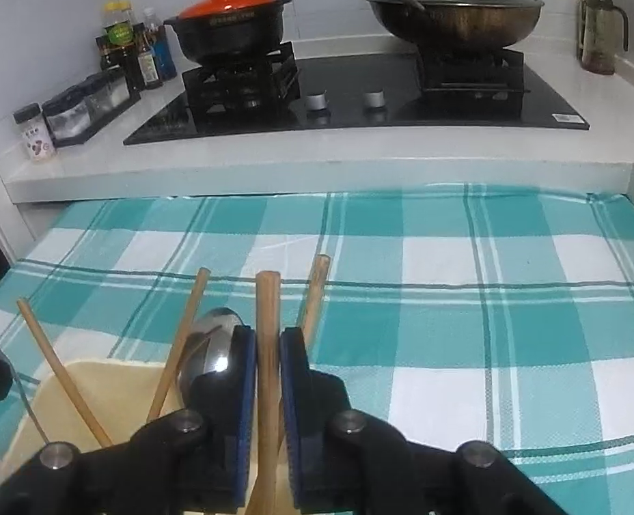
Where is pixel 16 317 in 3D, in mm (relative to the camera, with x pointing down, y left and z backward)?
(80, 354, -405)

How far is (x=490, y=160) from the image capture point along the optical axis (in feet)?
1.50

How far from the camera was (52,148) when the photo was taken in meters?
0.64

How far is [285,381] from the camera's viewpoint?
0.09 meters

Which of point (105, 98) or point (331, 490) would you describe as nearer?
point (331, 490)

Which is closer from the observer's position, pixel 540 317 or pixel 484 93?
pixel 540 317

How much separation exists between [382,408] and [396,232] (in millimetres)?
211

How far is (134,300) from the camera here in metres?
0.42

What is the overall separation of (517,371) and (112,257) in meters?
0.46

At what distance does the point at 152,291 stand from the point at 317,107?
35.3 centimetres

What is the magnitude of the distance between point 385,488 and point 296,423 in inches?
0.97

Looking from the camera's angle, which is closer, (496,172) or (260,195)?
(496,172)

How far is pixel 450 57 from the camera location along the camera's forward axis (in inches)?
24.03

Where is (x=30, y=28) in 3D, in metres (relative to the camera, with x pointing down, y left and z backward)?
(-0.456, 0.562, -0.601)

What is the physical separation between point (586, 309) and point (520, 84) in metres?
0.43

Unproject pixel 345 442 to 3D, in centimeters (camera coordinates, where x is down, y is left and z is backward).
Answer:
(3.5, -0.6, -7.5)

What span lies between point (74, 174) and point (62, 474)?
63.7 centimetres

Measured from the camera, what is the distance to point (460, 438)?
0.27m

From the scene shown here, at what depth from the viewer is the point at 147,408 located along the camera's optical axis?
20.6 centimetres

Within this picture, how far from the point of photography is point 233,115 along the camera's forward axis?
641 millimetres

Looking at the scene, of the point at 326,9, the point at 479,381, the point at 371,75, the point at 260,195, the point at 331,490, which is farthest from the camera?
the point at 326,9

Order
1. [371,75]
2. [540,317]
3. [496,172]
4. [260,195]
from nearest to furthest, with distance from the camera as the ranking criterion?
[540,317], [496,172], [260,195], [371,75]

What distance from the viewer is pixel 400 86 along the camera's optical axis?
2.166ft
